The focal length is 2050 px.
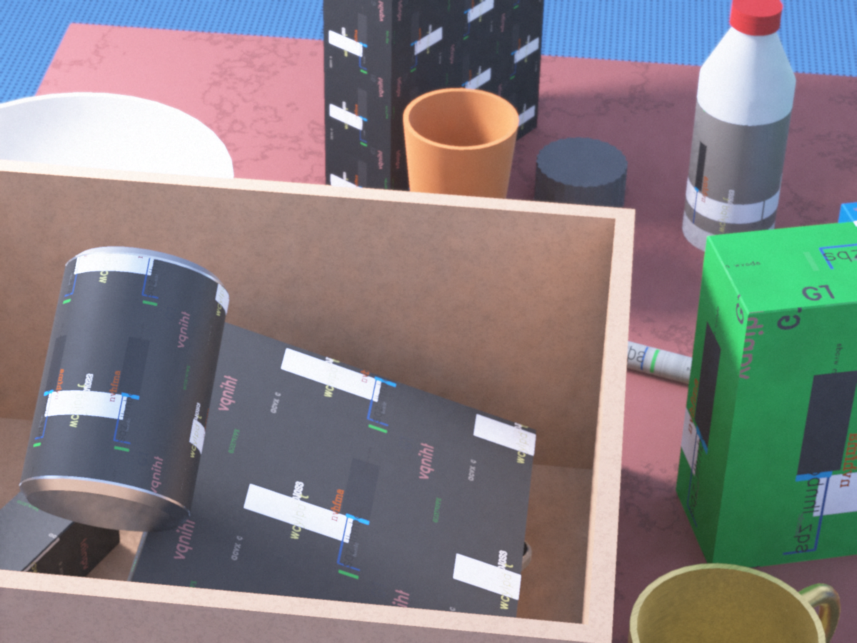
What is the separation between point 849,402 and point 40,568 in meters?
0.406

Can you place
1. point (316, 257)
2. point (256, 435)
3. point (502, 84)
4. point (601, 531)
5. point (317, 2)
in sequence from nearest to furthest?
point (601, 531)
point (256, 435)
point (316, 257)
point (502, 84)
point (317, 2)

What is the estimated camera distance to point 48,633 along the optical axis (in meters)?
0.824

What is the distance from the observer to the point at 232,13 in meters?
2.763

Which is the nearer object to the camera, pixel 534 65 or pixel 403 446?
pixel 403 446

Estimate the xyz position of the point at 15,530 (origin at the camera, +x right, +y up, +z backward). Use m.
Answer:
(-0.205, -0.103, -1.016)

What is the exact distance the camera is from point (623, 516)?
109.9 centimetres

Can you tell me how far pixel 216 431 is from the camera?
97.3 cm

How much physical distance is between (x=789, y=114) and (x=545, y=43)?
1.490m

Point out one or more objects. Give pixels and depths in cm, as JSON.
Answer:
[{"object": "can", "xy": [126, 390], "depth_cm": 86.5}]

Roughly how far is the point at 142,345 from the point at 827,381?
340mm

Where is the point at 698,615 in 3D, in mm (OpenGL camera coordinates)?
(128, -139, -971)

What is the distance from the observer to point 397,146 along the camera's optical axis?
1.277 meters

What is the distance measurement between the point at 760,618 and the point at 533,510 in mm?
171

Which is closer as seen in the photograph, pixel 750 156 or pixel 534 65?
pixel 750 156

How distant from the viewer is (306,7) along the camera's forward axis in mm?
2780

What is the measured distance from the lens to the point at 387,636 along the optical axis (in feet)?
2.635

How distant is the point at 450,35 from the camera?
4.182ft
